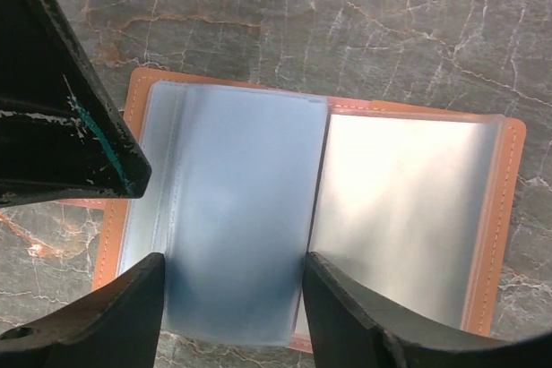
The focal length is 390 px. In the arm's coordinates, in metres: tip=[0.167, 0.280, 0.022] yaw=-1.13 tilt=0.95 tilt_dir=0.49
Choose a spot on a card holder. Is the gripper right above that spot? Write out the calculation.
Card holder: at (325, 206)
Going straight down, the gripper lands at: (234, 260)
Error right in the image ≈ 0.035 m
Error up in the image ≈ 0.020 m
Image right, in the arm's axes = (cos(yaw), sin(yaw)) = (cos(-1.13), sin(-1.13)) = (0.427, -0.904)
Image up, in the arm's axes = (-sin(yaw), cos(yaw)) = (0.904, 0.427)
Move = error right * image right + error up * image up = 0.035 * (0.427, -0.904) + 0.020 * (0.904, 0.427) = (0.033, -0.023) m
Target = tip + move = (0.167, 0.280) + (0.033, -0.023) = (0.200, 0.257) m
Distance to move = sqrt(0.033^2 + (-0.023)^2) = 0.040 m
Lined up (within 0.02 m)? 0.040 >= 0.02, so no
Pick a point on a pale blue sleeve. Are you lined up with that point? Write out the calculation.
Pale blue sleeve: at (240, 206)
Going straight down, the gripper lands at: (234, 260)
Error right in the image ≈ 0.003 m
Error up in the image ≈ 0.021 m
Image right, in the arm's axes = (cos(yaw), sin(yaw)) = (cos(-1.13), sin(-1.13)) = (0.427, -0.904)
Image up, in the arm's axes = (-sin(yaw), cos(yaw)) = (0.904, 0.427)
Move = error right * image right + error up * image up = 0.003 * (0.427, -0.904) + 0.021 * (0.904, 0.427) = (0.020, 0.006) m
Target = tip + move = (0.167, 0.280) + (0.020, 0.006) = (0.187, 0.286) m
Distance to move = sqrt(0.020^2 + 0.006^2) = 0.021 m
Lined up (within 0.02 m)? 0.021 >= 0.02, so no
